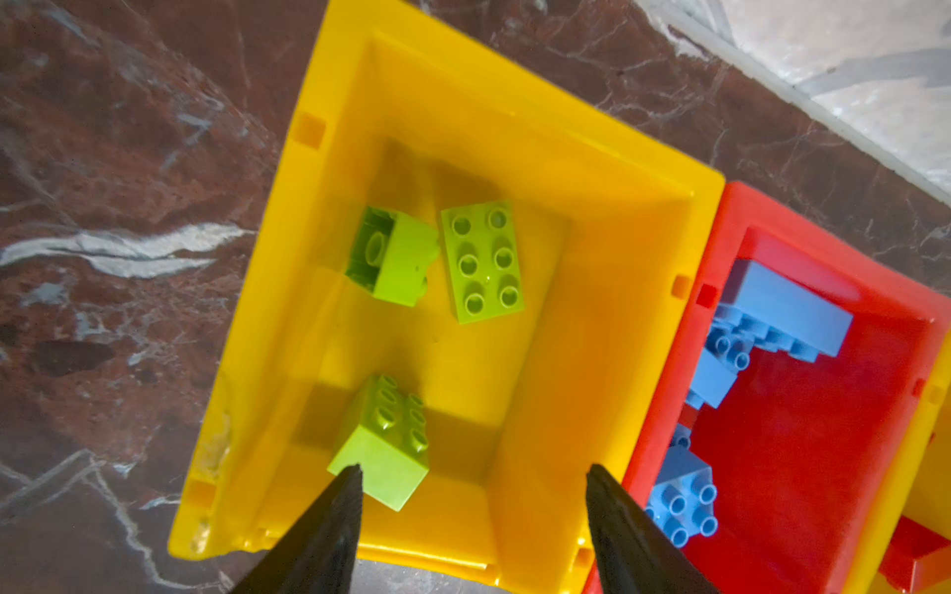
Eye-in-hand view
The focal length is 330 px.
Suppose two grippers wait at opposite side edges of the image. Which one, left or right, has the longer reach to the blue legos seen at [782, 309]?
=> left
If the gripper and the blue legos seen at [782, 309] were listed in the camera's left-to-right order, would the blue legos seen at [782, 309] come last?
=> yes
